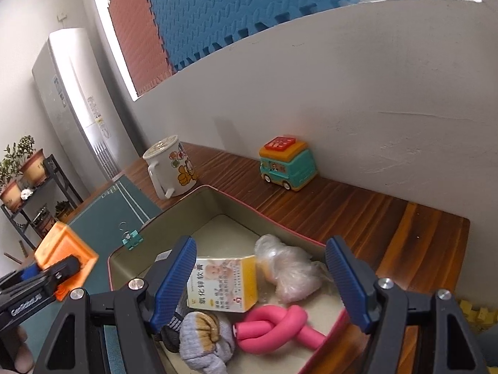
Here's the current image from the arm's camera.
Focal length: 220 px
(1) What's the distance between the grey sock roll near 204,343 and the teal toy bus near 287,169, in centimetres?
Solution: Around 23.5cm.
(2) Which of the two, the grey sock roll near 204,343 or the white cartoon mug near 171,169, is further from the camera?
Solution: The white cartoon mug, I'd say.
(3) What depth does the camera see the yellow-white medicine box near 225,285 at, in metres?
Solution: Looks like 0.156m.
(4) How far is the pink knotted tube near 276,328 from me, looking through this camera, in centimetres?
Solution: 13.6cm, roughly.
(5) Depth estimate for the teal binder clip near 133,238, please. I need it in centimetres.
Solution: The camera is 24.4cm from the teal binder clip near 133,238.
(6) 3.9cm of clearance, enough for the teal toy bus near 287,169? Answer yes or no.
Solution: No
